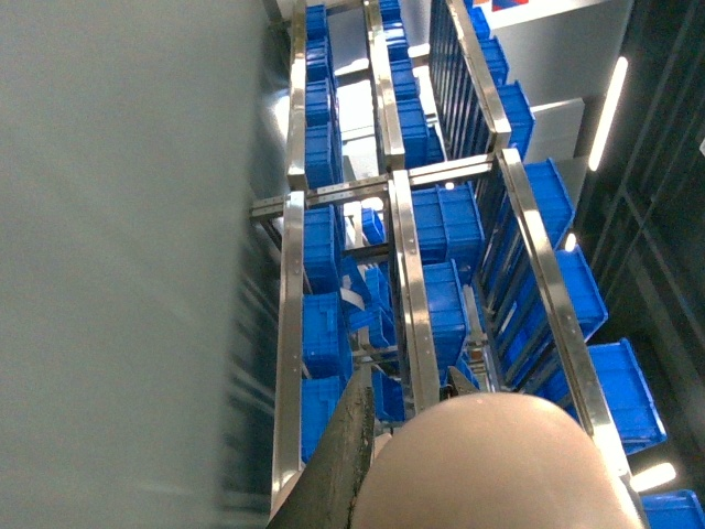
Input: What's the range from the camera to the beige handle at <496, 463>? In metres, please. Return JSON.
Output: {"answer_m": 0.065}
Input: between the surface at <542, 246> and the surface at <509, 465> which is further from camera
Return JSON.
Output: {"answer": "surface at <542, 246>"}
Input: Distance from the surface at <523, 435> to the beige handle at <496, 463>? In metres, please. Return JSON.
Output: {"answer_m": 0.007}
Input: Guess how far the surface at <427, 451> is from the lens. In metres, please. Return JSON.
Output: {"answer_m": 0.070}
